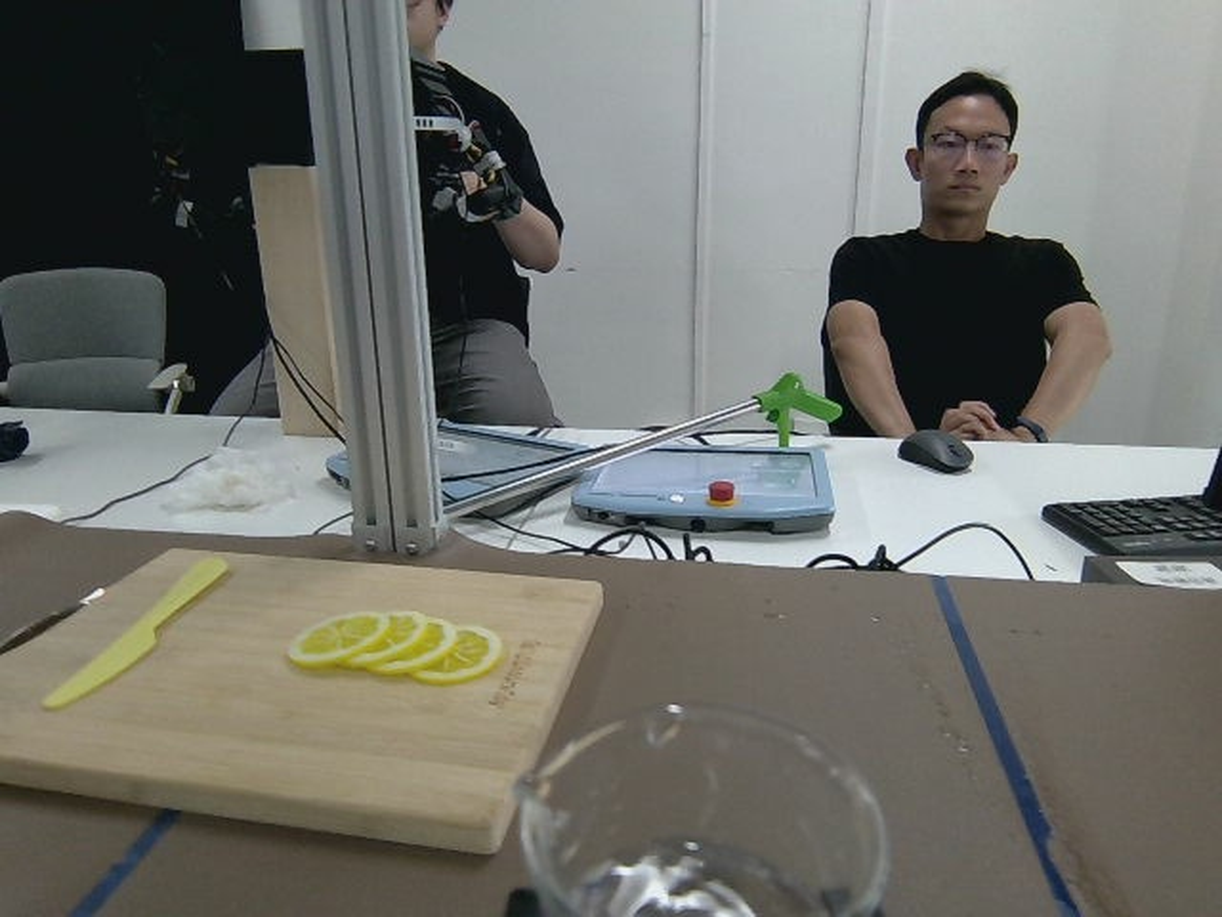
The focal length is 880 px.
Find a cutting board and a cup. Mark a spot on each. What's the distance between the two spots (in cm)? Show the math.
Cutting board: at (214, 726), depth ~ 44.9 cm
Cup: at (690, 810), depth ~ 25.5 cm
Offset across the image ~ 22.8 cm
Depth offset = 44.9 - 25.5 = 19.4 cm
Straight-line distance = sqrt(offset across the image**2 + depth offset**2) = sqrt(22.8**2 + 19.4**2) = 29.9 cm
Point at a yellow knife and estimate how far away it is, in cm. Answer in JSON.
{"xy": [138, 640], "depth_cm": 52.4}
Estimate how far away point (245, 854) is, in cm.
38.7
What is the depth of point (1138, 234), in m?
2.307
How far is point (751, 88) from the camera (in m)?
2.311
